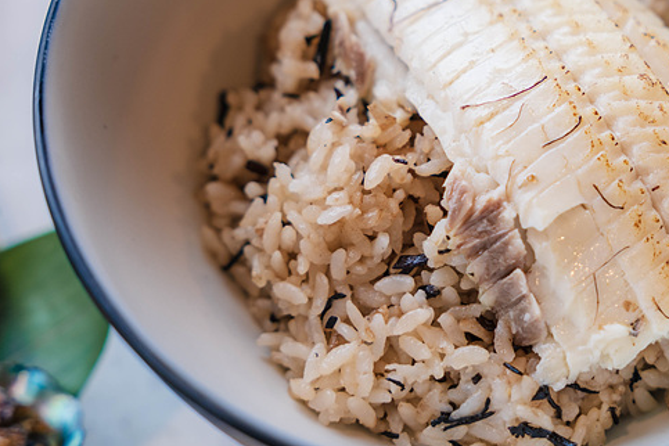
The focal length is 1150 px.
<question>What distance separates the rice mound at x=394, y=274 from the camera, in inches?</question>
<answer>Maybe 6.2 in.</answer>
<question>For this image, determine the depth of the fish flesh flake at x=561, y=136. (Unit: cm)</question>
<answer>Maybe 15.0 cm.</answer>
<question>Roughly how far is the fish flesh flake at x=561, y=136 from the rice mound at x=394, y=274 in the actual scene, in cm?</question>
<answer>It's about 3.0 cm.</answer>
